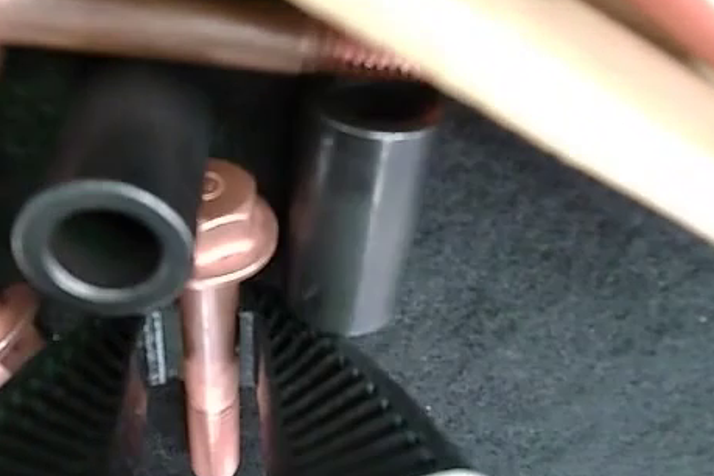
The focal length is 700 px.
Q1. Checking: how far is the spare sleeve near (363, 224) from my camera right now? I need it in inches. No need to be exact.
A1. Roughly 4 in.

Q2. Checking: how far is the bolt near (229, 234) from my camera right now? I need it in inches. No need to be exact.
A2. Roughly 4 in.

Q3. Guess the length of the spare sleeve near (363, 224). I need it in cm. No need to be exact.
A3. Best guess, 4 cm.

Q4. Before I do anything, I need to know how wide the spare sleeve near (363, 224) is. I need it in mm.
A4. I'd say 18 mm.

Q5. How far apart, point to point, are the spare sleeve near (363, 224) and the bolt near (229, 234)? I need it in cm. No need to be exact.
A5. Approximately 2 cm.

